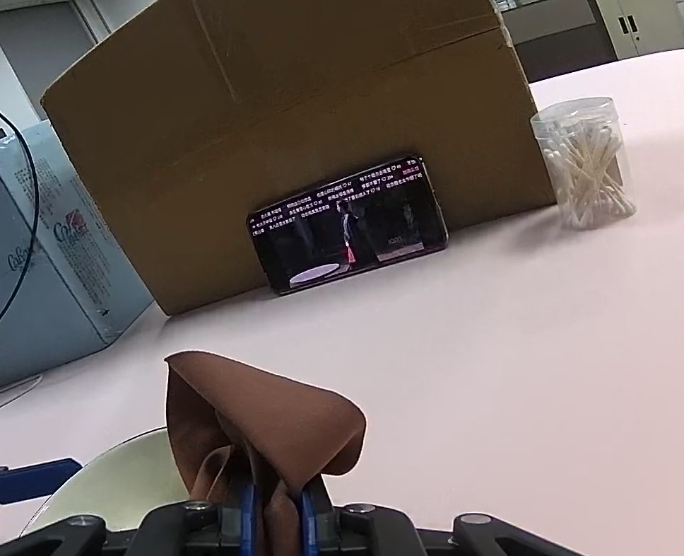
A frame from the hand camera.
Operator: Depth of pixel <300, 146> from the viewer? Measure in cm.
Robot: 42.9 cm.
Operator: depth from camera for pixel <311, 21>
Measure in cm.
Robot: 37.5 cm.
Operator: If I drew a straight line from pixel <195, 255> to pixel <535, 257>, how long would it be? Measure in cm.
Robot: 32.2 cm.
Operator: Let me know the depth of pixel <90, 255>. Measure in cm.
Robot: 57.4 cm.
